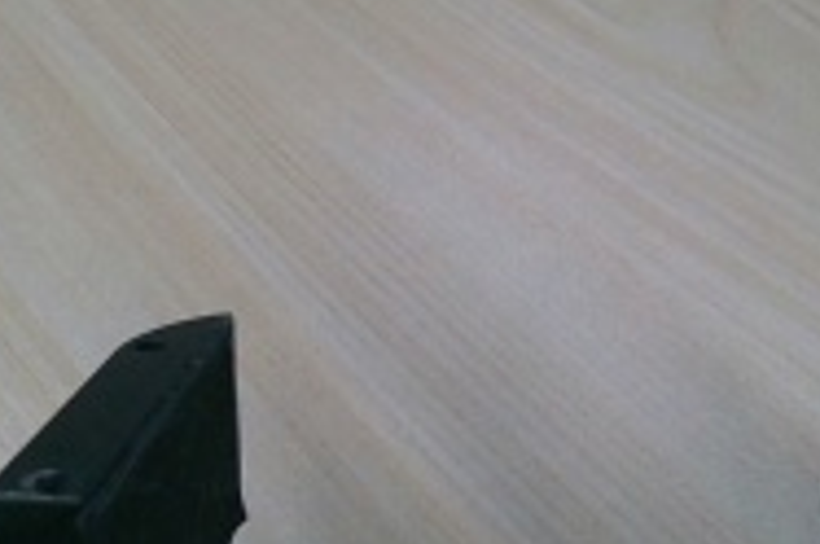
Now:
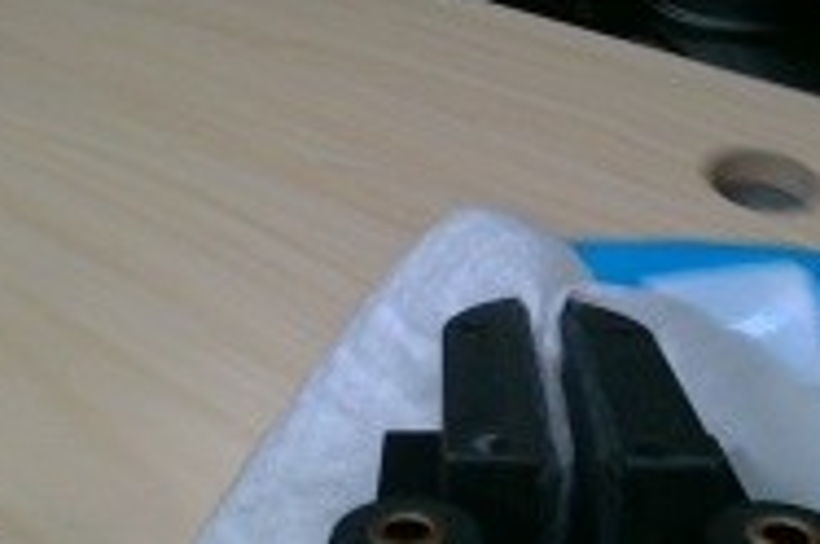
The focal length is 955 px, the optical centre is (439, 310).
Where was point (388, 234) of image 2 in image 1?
out of view
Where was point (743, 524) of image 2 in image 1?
on the gripper
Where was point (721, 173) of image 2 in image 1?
out of view
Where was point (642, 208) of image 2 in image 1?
out of view
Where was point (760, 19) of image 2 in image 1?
out of view
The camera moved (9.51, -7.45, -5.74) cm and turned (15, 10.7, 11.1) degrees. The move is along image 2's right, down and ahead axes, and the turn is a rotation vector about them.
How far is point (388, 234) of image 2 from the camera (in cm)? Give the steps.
Same point in image 1: out of view, so can't triangulate
Depth ≈ 36.7 cm
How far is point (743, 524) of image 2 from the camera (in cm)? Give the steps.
Same point in image 1: it moves with the camera, so can't triangulate
Depth ≈ 7.1 cm
